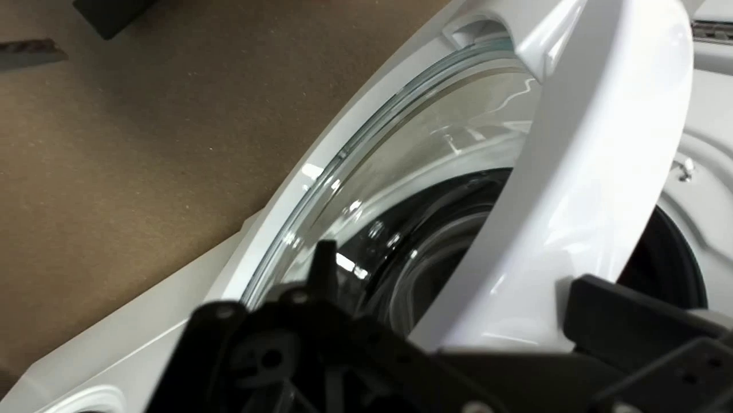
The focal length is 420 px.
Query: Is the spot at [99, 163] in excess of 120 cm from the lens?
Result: no
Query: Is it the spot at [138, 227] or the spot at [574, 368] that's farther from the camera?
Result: spot at [138, 227]
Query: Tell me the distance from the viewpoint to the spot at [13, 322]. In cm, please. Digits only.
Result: 100.9
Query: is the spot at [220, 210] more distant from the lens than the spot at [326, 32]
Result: yes
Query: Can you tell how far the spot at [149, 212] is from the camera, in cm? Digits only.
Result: 89.7
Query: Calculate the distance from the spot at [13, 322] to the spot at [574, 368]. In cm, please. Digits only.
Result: 130.8
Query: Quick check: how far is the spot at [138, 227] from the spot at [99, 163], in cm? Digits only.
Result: 15.3
